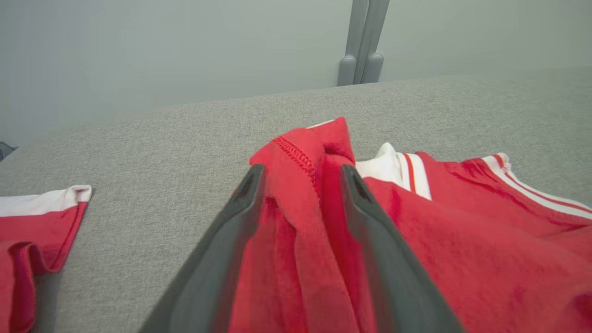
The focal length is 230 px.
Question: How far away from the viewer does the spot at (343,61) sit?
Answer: 53.8 centimetres or so.

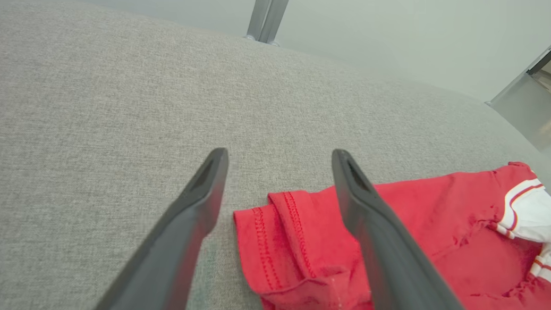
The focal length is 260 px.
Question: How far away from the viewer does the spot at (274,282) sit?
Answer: 15.2 centimetres or so.

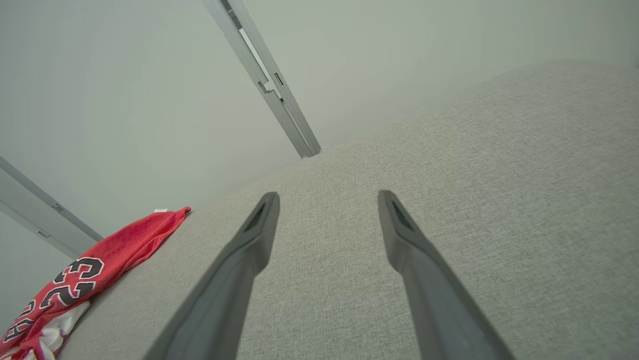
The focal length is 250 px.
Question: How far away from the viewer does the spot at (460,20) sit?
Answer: 59.7 centimetres or so.

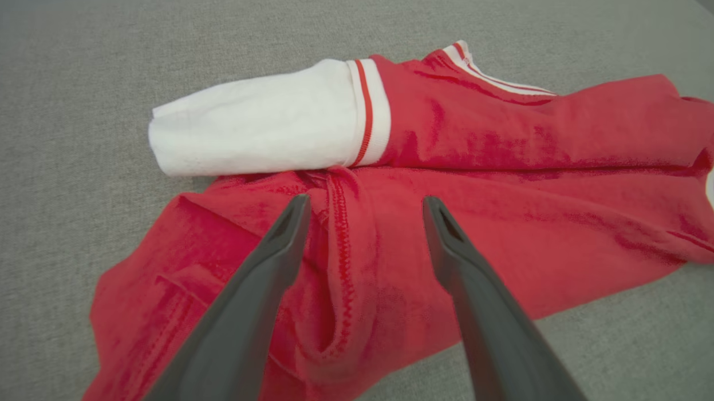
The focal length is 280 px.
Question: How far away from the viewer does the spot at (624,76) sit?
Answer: 23.6 centimetres or so.

